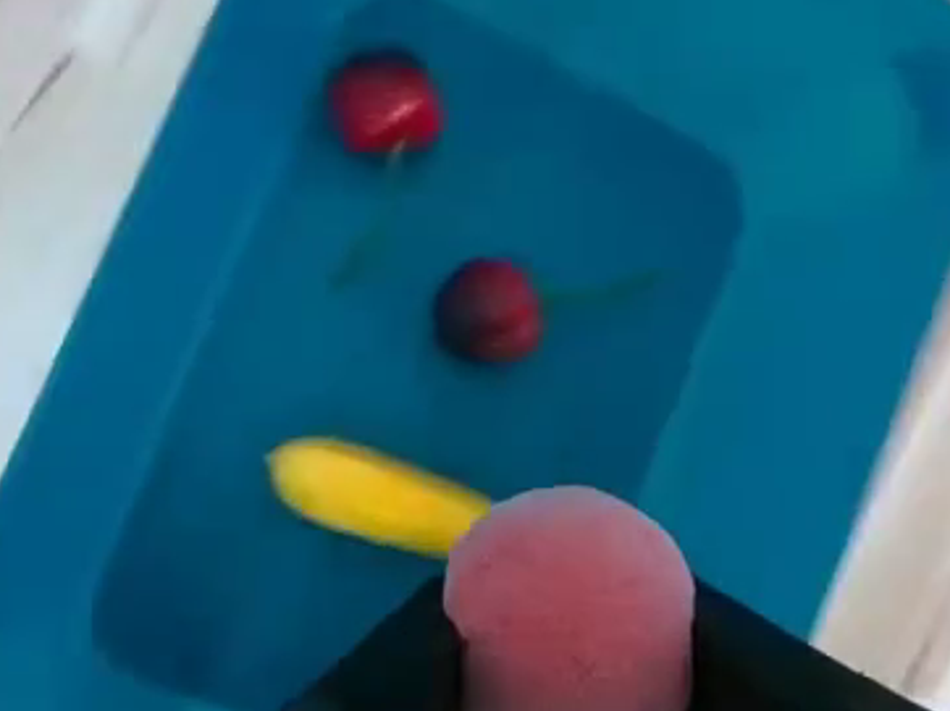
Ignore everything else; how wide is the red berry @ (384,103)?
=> 0.9 inches.
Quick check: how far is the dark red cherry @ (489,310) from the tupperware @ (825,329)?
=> 2.7 inches.
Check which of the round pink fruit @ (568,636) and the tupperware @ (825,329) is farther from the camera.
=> The tupperware.
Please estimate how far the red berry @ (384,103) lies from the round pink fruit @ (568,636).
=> 4.9 inches.
